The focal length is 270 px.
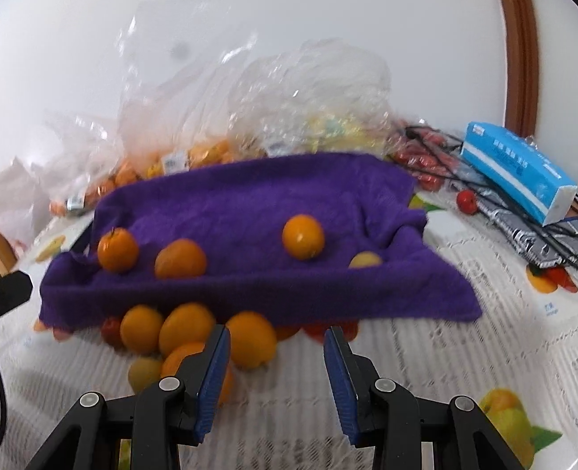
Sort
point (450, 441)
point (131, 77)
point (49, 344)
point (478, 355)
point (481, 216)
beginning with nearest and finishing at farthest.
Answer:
point (450, 441)
point (478, 355)
point (49, 344)
point (131, 77)
point (481, 216)

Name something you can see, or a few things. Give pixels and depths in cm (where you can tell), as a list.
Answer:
- purple towel [254,210]: 29.3 cm
- blue tissue pack [516,174]

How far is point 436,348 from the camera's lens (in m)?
0.145

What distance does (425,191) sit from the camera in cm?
29.7

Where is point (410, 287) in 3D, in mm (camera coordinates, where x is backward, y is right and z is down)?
(-158, 77, 31)

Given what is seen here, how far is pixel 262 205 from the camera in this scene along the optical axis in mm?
299

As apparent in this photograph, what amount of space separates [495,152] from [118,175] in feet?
1.842

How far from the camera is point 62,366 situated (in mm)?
150

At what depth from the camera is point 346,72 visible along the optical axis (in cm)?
25.1

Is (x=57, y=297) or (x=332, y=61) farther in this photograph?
(x=332, y=61)

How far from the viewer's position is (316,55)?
254mm

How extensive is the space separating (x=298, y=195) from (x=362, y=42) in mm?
326

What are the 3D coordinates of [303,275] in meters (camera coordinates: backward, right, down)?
(-0.160, 0.009, 0.024)

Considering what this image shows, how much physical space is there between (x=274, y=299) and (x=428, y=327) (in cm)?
10.5

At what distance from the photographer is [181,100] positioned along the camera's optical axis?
30.4 centimetres

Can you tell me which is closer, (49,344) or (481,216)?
(49,344)

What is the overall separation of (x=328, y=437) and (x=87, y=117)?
0.455 meters

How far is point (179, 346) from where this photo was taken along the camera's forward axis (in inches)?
5.70
